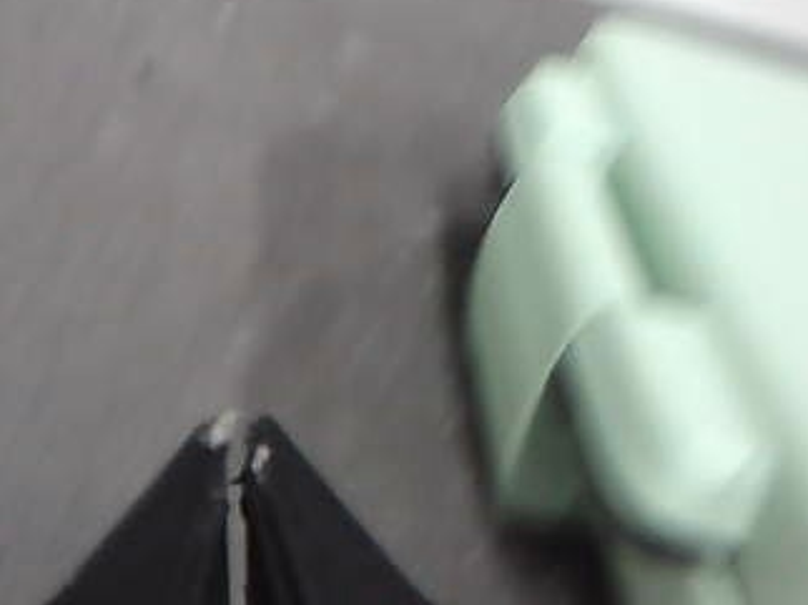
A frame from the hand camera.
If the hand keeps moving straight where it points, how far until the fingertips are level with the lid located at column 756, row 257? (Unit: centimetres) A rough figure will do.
15 centimetres
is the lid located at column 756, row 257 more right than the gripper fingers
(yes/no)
yes
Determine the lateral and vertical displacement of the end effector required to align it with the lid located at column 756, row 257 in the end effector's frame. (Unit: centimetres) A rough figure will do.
12 centimetres to the right / 4 centimetres down
